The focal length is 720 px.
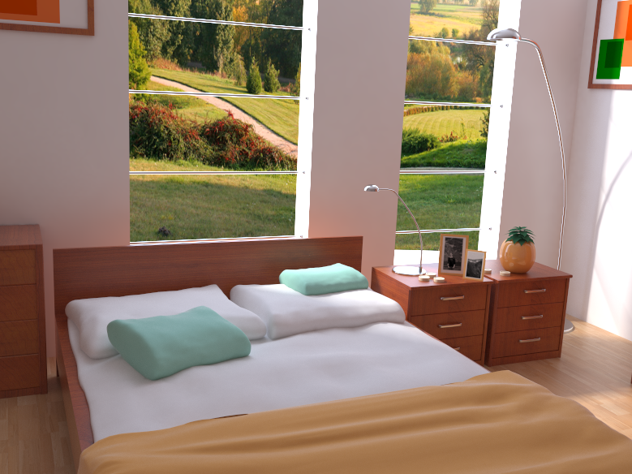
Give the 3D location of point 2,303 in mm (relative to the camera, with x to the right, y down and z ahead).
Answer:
(-1212, 256, 2797)

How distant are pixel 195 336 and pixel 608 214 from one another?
8.47 feet

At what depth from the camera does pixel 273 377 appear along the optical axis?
2392 mm

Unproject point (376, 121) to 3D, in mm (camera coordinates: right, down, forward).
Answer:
(310, -596, 3706)

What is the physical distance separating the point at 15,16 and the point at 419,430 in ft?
7.58

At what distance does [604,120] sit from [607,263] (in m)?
0.80

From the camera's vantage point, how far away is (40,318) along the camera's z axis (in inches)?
112

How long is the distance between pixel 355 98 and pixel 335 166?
36cm

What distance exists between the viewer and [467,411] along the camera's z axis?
6.96 ft

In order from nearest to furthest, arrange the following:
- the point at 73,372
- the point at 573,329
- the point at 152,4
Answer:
the point at 73,372
the point at 573,329
the point at 152,4

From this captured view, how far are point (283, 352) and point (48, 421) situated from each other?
3.02 ft

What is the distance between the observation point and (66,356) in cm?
258

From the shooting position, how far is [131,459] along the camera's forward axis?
1.77 metres

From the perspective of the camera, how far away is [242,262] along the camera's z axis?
3.31 meters

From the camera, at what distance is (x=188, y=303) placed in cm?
291

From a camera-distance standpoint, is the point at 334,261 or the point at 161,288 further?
the point at 334,261

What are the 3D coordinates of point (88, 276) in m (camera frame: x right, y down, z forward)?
(-0.96, 0.17, 3.05)

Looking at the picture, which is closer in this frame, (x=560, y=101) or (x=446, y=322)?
(x=446, y=322)

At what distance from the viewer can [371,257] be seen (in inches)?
152

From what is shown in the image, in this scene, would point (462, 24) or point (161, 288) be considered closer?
point (161, 288)

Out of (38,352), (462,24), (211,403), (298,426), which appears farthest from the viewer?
(462,24)

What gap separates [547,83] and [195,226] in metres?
2.93

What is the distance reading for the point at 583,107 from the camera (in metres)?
4.13
